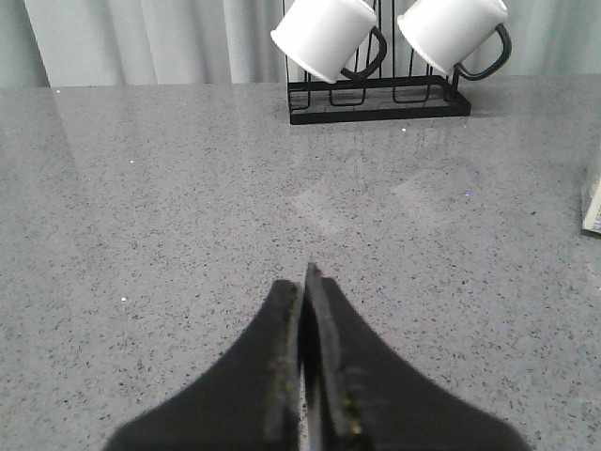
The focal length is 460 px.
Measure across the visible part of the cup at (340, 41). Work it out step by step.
True size ≈ 13.0 cm
Endpoints: (274, 41), (385, 41)
Size in pixels = 385 - 274 = 111 px
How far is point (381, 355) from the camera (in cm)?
8.0
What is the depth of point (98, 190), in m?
0.446
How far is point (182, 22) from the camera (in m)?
0.694
